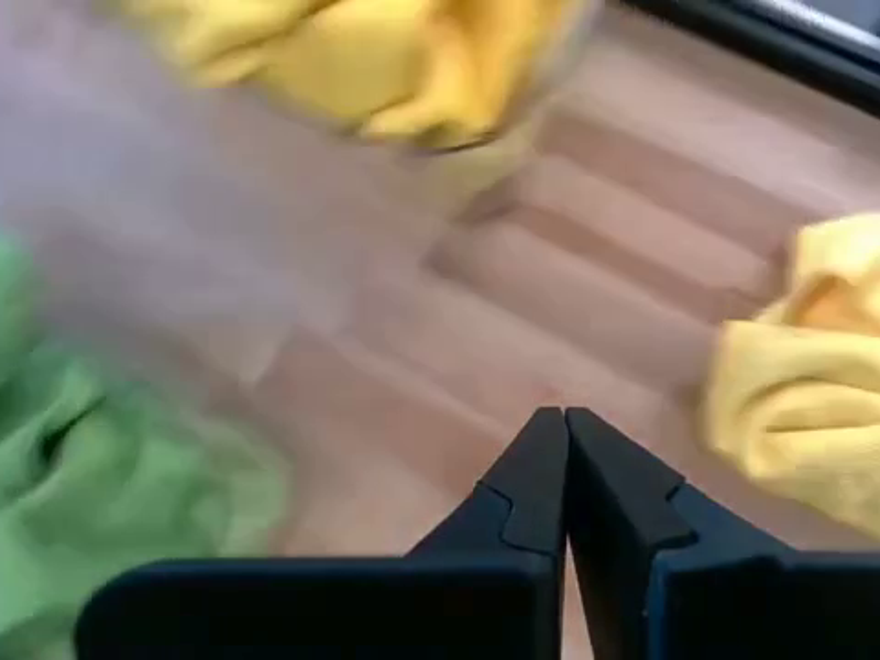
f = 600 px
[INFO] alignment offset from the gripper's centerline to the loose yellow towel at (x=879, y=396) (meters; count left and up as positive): (-0.147, -0.060)
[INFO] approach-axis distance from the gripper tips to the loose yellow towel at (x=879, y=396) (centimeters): 13.3
